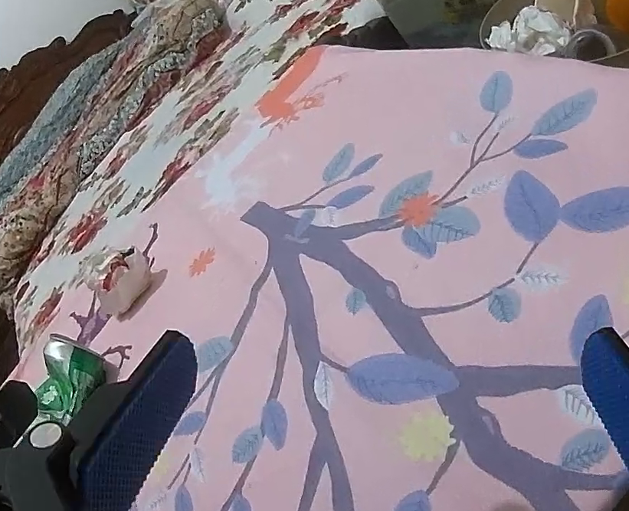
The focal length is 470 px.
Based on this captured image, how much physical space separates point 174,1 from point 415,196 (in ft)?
6.865

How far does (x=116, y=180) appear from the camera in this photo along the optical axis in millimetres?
1182

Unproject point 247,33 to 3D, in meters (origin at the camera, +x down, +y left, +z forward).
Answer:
(-0.691, 0.230, 1.372)

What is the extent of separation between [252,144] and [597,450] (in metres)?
0.470

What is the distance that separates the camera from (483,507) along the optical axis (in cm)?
15.4

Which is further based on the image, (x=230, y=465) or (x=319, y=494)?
(x=230, y=465)

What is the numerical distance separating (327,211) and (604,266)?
0.648 feet

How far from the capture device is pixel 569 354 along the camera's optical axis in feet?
0.555

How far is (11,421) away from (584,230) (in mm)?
265

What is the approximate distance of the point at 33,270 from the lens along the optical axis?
3.989 ft

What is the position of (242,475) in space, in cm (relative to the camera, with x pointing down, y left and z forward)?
(11.7, 4.1, 23.1)

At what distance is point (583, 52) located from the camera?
0.292m

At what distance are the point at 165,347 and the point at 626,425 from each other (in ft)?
0.339

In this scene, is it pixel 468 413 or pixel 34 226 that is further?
pixel 34 226

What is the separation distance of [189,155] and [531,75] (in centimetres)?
71.5

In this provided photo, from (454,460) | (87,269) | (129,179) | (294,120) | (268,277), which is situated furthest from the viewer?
(129,179)

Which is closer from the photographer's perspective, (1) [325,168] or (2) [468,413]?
(2) [468,413]

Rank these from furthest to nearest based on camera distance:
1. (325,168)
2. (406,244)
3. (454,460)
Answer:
(325,168), (406,244), (454,460)

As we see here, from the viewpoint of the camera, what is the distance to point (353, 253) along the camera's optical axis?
287mm

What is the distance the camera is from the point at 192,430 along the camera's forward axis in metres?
0.273

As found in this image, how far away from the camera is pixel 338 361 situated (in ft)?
0.795

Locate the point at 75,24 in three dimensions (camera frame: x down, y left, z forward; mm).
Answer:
(-1189, 1351, 2111)

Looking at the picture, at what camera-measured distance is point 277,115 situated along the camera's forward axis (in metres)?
0.545
